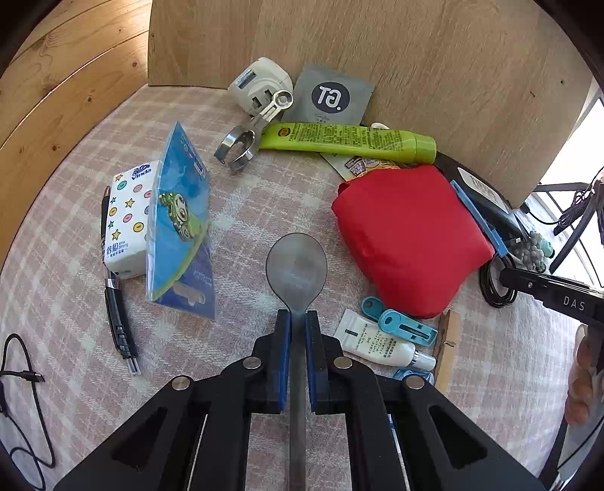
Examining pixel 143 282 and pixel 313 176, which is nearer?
pixel 143 282

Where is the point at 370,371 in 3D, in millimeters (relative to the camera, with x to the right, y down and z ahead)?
(25, 41, 72)

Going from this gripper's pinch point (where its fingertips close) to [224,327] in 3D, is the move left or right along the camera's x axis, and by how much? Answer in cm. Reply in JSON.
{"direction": "left", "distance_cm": 4.1}

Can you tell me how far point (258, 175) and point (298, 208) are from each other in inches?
1.63

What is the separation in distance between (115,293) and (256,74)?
0.654ft

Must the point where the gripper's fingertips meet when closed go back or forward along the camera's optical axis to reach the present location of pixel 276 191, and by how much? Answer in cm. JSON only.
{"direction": "forward", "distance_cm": 3.2}

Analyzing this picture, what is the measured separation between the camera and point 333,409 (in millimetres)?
65

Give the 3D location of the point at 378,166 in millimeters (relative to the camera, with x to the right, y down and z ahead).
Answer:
(63, -72, 168)

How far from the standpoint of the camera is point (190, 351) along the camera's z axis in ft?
0.37

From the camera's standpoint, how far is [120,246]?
3.99 inches

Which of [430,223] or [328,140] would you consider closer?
[430,223]

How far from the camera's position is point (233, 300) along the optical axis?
12.8 cm

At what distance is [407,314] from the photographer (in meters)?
0.11

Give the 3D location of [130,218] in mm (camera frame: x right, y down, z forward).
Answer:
(-98, -22, 108)

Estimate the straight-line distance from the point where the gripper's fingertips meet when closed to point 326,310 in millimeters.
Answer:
17

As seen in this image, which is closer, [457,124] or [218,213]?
[218,213]

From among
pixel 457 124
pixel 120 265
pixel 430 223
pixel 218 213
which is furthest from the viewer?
pixel 457 124

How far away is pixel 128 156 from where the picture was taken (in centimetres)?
16.1

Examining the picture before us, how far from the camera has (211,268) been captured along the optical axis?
0.13 m

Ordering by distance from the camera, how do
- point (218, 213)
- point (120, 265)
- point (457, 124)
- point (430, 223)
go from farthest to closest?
1. point (457, 124)
2. point (218, 213)
3. point (430, 223)
4. point (120, 265)

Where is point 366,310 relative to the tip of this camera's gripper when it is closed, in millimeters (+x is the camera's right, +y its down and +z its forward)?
(41, -3, 2)

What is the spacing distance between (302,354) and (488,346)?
0.532 ft

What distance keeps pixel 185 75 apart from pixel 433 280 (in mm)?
343

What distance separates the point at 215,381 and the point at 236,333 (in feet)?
0.16

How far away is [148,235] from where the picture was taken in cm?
7.8

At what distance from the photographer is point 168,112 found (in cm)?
19.1

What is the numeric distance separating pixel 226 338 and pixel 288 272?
0.168 feet
